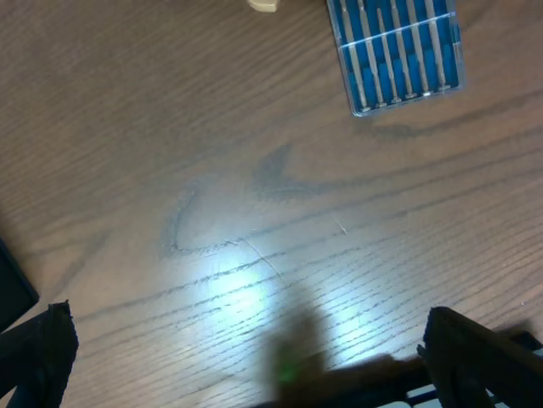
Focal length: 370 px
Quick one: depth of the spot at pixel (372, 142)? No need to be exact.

0.26 meters

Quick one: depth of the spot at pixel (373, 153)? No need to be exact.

0.26 meters

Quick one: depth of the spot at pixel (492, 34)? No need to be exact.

0.24 meters

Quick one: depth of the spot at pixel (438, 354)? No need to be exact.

0.09 meters

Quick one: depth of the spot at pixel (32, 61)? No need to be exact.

0.26 meters

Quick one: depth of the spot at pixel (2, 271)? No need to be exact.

0.26 meters

